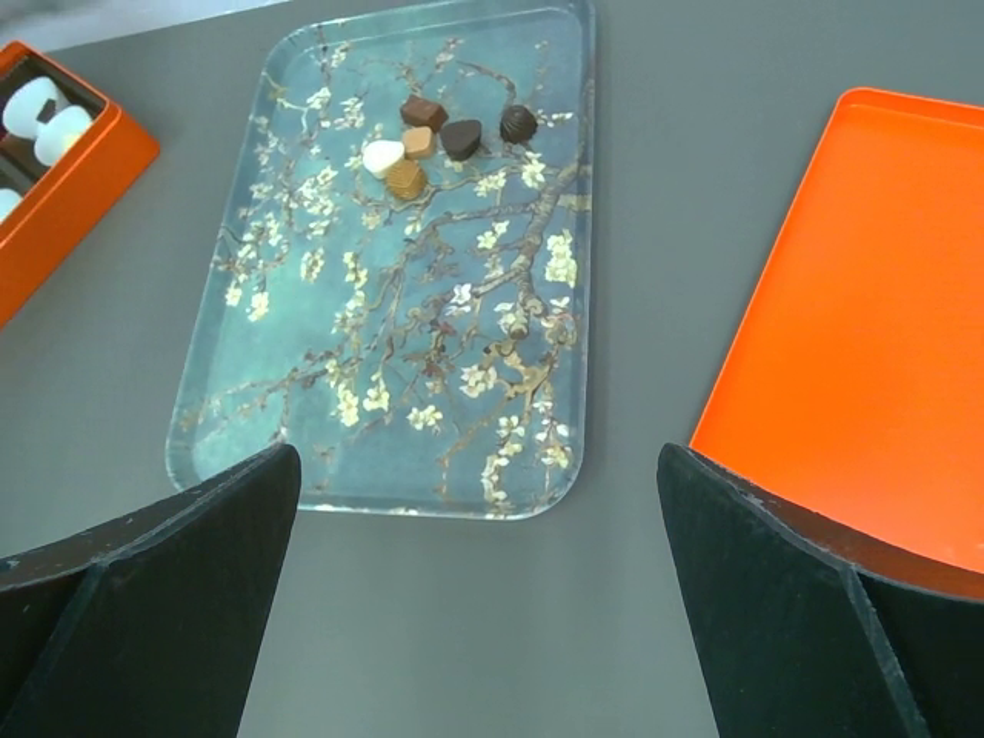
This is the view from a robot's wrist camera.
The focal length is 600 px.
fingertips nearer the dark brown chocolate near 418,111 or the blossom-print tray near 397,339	the blossom-print tray
